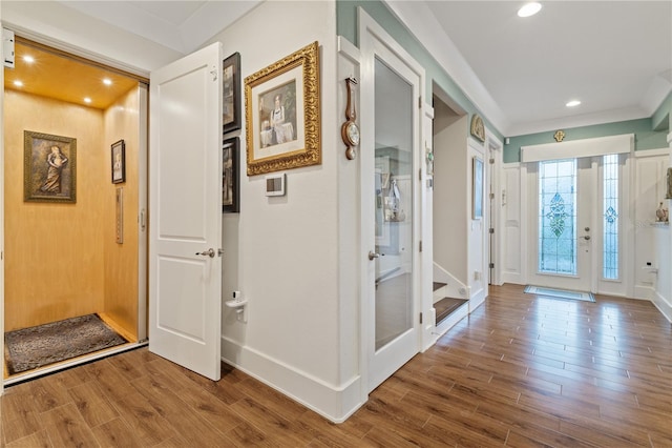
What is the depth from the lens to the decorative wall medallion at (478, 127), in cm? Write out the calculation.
Edge pixels: (478, 114), (478, 140)
Real span across the view ≈ 33.2 cm
Span in pixels = 140 - 114 = 26 px
Focal length ≈ 310 px
Distance = focal length · real span / span in pixels = 310 · 33.2 / 26 = 395.8 cm
